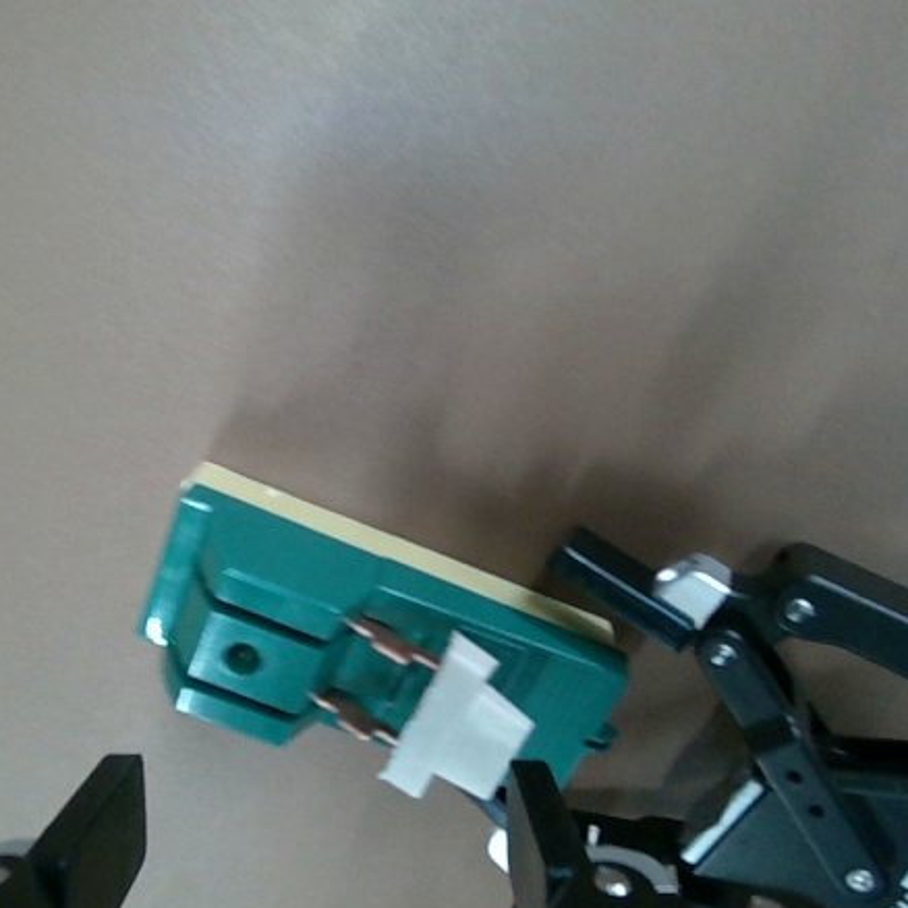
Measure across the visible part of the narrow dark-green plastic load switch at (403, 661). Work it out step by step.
Real size ~ 12.3 cm
Opposite edges: (157, 573), (612, 736)
Size in pixels = sqrt((612 - 157)**2 + (736 - 573)**2) = 483 px
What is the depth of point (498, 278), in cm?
19.1
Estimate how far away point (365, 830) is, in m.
0.253
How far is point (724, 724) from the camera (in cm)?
22.9
